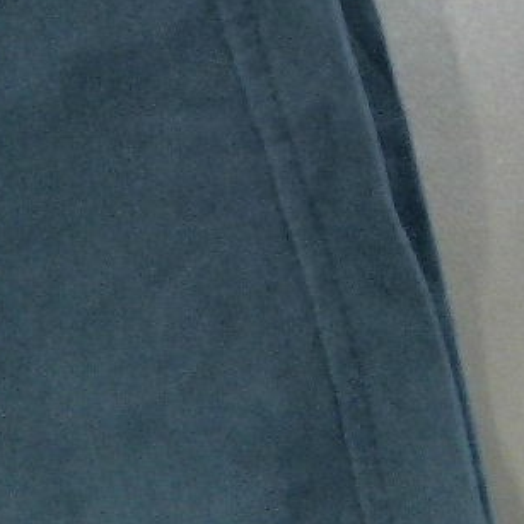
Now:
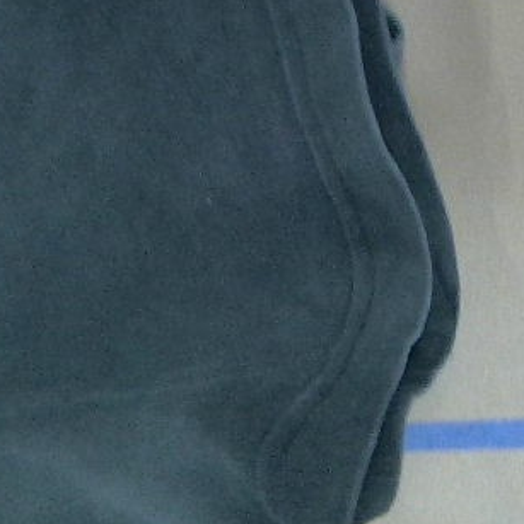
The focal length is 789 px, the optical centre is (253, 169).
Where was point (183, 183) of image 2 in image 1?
out of view
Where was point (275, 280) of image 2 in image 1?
out of view
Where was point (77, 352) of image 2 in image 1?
out of view
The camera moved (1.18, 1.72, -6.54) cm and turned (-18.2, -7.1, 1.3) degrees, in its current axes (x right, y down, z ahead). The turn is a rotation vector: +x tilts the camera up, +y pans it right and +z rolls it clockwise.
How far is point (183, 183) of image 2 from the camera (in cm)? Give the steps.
In image 1: out of view, so can't triangulate
Depth ≈ 23.1 cm
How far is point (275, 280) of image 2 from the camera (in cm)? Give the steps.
In image 1: out of view, so can't triangulate
Depth ≈ 22.8 cm
